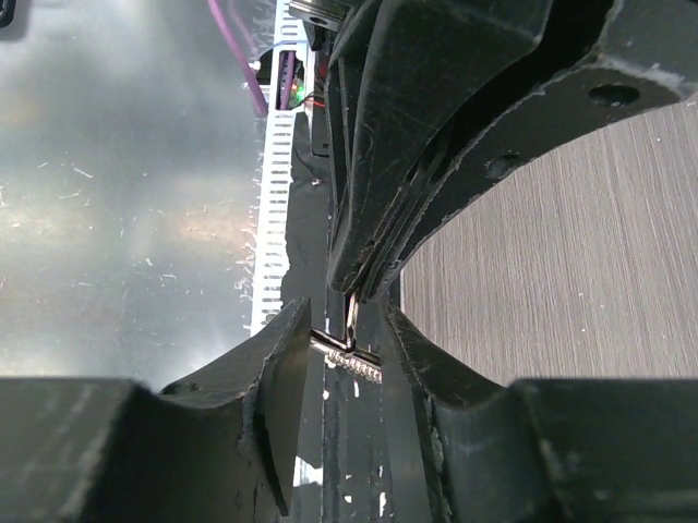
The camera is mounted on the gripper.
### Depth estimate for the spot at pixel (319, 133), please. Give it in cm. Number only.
44.3

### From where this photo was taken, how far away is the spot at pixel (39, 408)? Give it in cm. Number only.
3.3

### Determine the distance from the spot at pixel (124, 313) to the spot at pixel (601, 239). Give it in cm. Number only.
46.5

